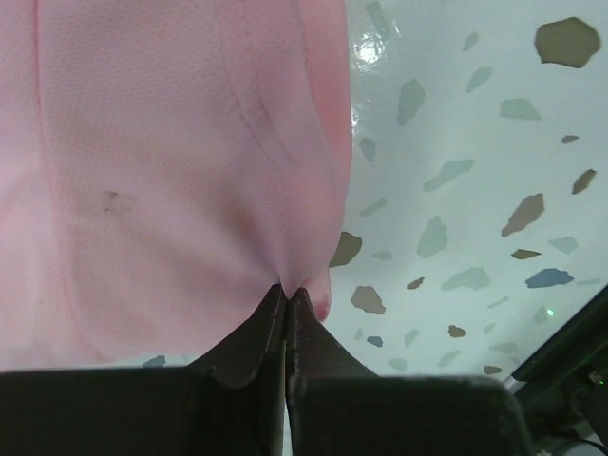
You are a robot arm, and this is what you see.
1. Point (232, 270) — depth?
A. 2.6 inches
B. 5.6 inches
B
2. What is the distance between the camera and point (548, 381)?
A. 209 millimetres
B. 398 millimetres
A
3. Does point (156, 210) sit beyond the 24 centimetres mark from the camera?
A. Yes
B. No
B
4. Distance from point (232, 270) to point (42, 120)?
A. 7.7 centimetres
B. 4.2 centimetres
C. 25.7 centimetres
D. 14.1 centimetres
A
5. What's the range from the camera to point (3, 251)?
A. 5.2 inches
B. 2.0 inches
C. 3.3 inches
A
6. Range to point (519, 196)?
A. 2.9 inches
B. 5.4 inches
B
